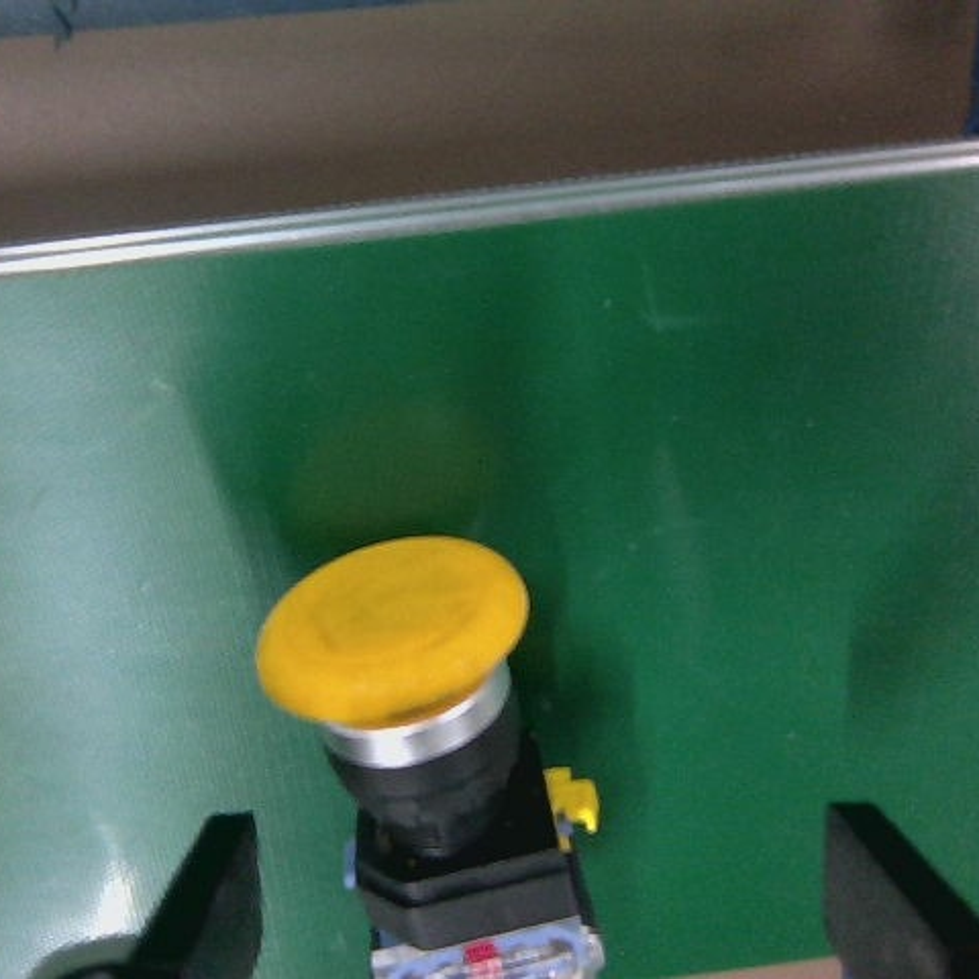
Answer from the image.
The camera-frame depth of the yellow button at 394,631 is 13.0 centimetres.
